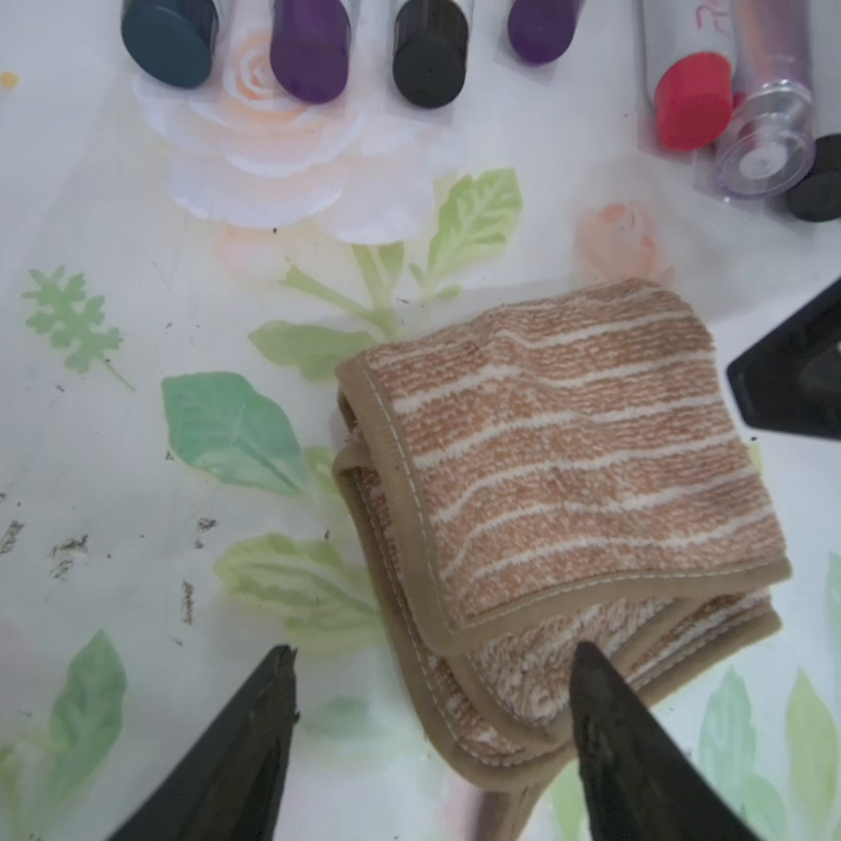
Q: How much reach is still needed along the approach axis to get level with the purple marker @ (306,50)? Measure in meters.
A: Approximately 0.135 m.
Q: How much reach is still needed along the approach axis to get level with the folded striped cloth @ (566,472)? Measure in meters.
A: Approximately 0.051 m.
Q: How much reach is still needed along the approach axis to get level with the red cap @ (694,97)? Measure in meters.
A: Approximately 0.154 m.
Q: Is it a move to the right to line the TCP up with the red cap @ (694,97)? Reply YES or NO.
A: YES.
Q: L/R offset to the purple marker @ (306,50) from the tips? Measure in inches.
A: Left by 1.9 in.
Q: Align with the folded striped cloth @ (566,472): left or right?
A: Right.
